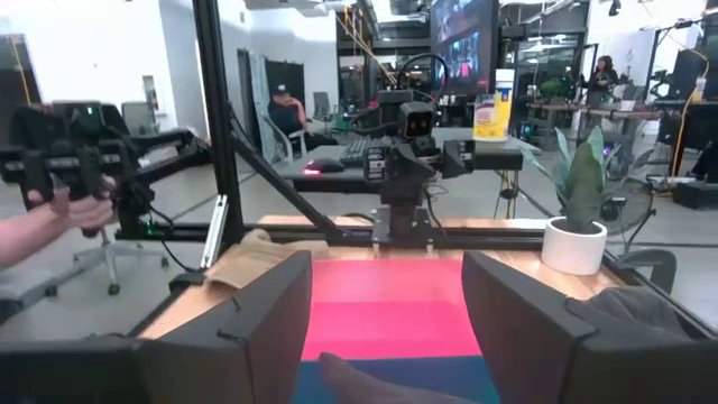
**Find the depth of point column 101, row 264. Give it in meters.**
2.64 m.

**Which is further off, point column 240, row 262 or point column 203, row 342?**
Point column 240, row 262.

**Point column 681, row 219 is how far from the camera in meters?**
2.99 m.

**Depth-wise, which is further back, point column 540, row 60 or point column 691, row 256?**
Point column 540, row 60.

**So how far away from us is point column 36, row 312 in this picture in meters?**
2.08 m.

